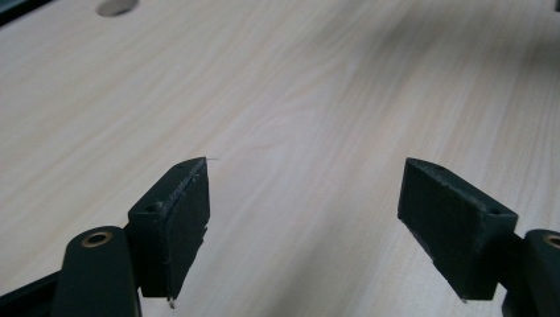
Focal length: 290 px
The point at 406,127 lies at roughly 217 mm from the camera.
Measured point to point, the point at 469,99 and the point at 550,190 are 85 mm apart.
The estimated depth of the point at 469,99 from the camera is 228 mm.
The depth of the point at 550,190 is 183 mm.
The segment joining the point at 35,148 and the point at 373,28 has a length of 320 mm.
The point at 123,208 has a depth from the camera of 194 mm.
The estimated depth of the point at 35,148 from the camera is 227 mm.
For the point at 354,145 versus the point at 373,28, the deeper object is the point at 373,28.
